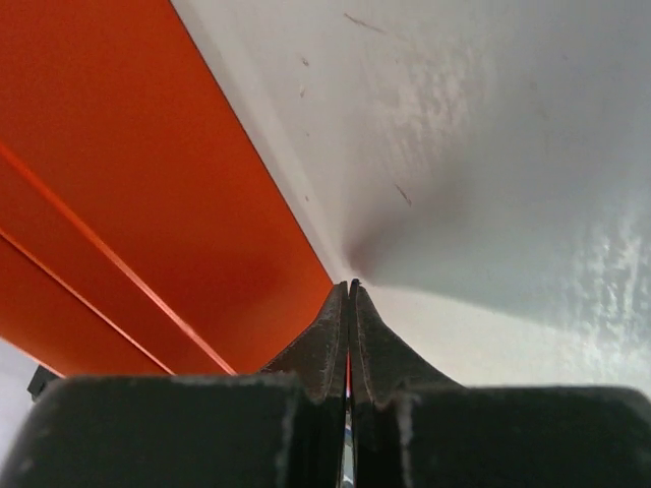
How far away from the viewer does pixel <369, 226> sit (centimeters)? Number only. 12.4
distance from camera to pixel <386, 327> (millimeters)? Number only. 103
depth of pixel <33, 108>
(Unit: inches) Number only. 3.6
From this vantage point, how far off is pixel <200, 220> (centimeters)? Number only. 12.3
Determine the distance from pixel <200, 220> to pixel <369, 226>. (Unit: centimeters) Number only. 4.7
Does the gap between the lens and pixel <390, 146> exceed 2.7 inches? yes
